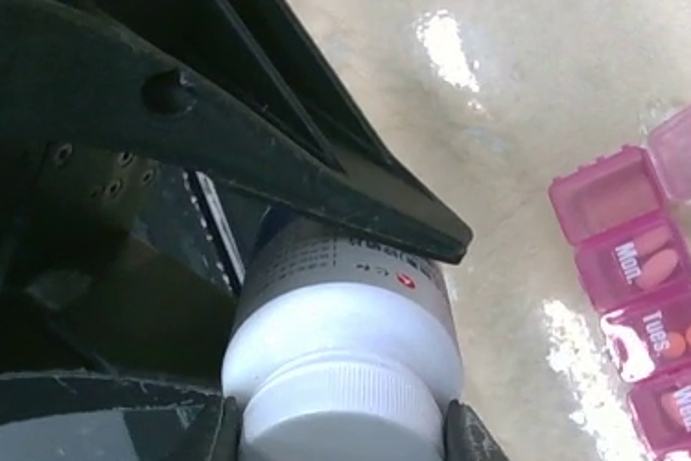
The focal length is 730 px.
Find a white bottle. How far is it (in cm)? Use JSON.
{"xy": [341, 360], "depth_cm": 13.1}
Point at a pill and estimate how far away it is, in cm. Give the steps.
Pixel: (656, 268)
Edges: (638, 287), (674, 251)
Apparent size = √((674 - 638)² + (287 - 251)²) = 51 px
Physical size ≈ 1.8 cm
Distance from the camera = focal length × physical size / apparent size = 730 × 1.8 / 51 = 25.8 cm
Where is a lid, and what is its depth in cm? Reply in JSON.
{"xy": [341, 437], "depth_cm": 12.6}
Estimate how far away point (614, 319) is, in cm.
27.9
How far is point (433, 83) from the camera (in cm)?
33.0
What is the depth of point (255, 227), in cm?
38.9
